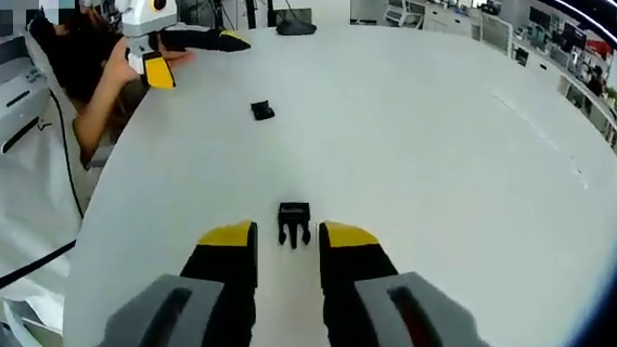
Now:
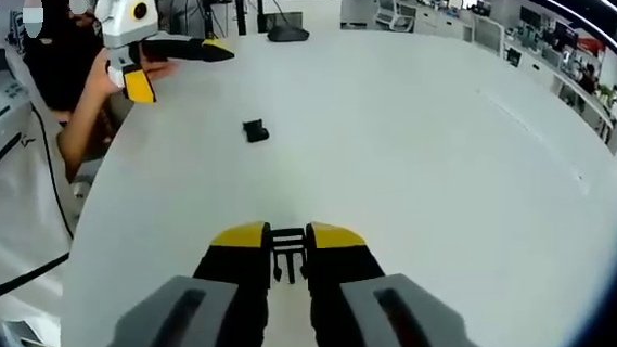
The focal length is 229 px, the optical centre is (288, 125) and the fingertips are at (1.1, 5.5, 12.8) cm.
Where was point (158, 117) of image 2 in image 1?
[174, 103]
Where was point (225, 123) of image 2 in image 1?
[237, 105]
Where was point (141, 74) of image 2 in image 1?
[161, 60]
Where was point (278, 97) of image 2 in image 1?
[287, 85]
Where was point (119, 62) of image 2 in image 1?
[140, 50]
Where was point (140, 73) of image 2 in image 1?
[160, 59]
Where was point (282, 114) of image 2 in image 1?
[289, 98]
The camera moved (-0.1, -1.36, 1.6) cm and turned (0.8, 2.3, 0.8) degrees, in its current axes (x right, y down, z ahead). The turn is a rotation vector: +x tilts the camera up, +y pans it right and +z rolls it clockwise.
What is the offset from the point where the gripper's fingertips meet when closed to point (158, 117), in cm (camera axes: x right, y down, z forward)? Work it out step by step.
In image 1: (174, 103)
Lens distortion: too large to triangulate
Depth by eye ≈ 25.0 cm
Right of the camera ≈ -16.0 cm
Down from the camera ≈ -0.9 cm
Offset = (right, down, depth) − fingertips = (-16.0, -0.9, 25.0) − (1.1, 5.5, 12.8) = (-17.1, -6.4, 12.2) cm
Between the fingers? no
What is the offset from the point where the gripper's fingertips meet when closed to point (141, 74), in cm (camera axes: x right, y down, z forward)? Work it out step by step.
In image 1: (161, 60)
Lens distortion: significant, but it mostly cancels in the depth
Corrected for the turn = (161, 60) rotated by (-0.8, -2.3, -0.8) degrees = (148, 64)
Shift in y = 64 − 74 = -10 px
Pixels from centre = 64 − 125 = -61 px
Depth = (focal length × move down − pixels from centre × move ahead) / shift = (229 × (-1.36) − (-61) × 1.6) / (-10) = (-311.44 − (-97.6)) / (-10) = -213.84 / (-10) = 21.4 cm
Right of the camera ≈ -16.5 cm
Down from the camera ≈ -5.7 cm
Offset = (right, down, depth) − fingertips = (-16.5, -5.7, 21.4) − (1.1, 5.5, 12.8) = (-17.6, -11.2, 8.6) cm
Between the fingers? no
